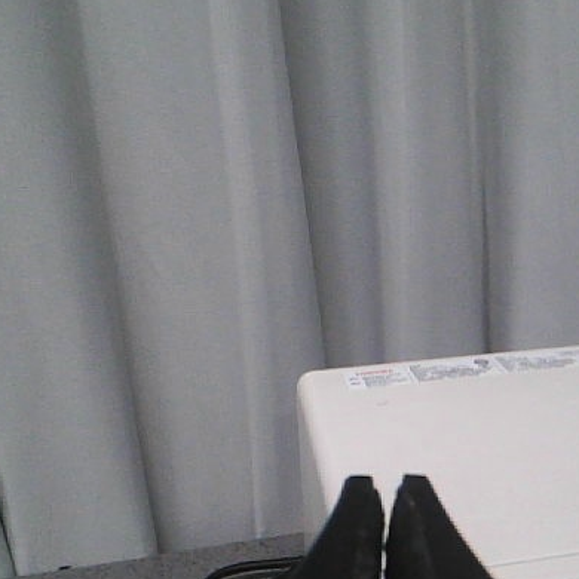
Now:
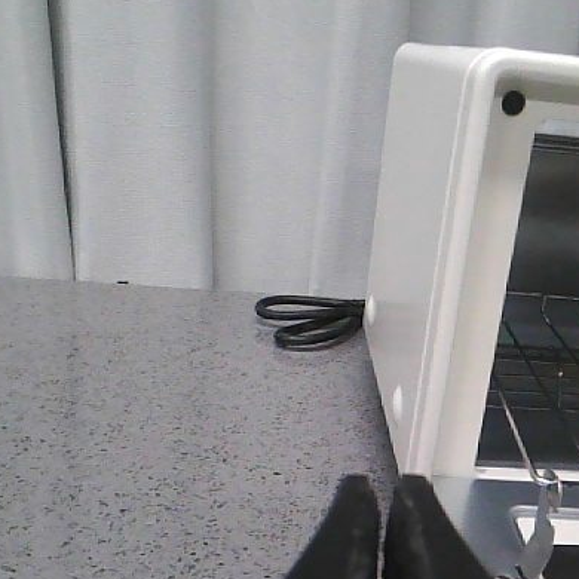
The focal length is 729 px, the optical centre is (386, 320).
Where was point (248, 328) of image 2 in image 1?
out of view
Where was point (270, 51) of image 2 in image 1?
[181, 326]
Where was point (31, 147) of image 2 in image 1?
out of view
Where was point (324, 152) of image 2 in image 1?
[249, 409]
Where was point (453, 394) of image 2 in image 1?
out of view
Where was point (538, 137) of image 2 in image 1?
out of view
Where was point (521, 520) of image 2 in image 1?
out of view
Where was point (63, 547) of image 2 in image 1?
out of view
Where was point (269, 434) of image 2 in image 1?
out of view
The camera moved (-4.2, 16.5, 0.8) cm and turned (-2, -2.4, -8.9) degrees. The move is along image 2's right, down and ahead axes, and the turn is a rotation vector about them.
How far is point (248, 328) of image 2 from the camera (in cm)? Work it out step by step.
Match in image 1: out of view, so can't triangulate
Depth by eye ≈ 53.0 cm
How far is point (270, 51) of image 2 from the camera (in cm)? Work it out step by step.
Match in image 1: (181, 326)
Lens distortion: small
Without the rotation = (181, 326) rotated by (2, 2.4, 8.9) degrees = (217, 272)
Parallax in y = 272 − 51 = 221 px
Pixels from centre = 272 − 320 = -48 px
Depth = (focal length × move down − pixels from centre × move ahead) ÷ parallax = (729 × 16.5 − (-48) × 0.8) ÷ 221 = (12028.5 − (-38.4)) ÷ 221 = 12066.9 ÷ 221 = 54.6 cm
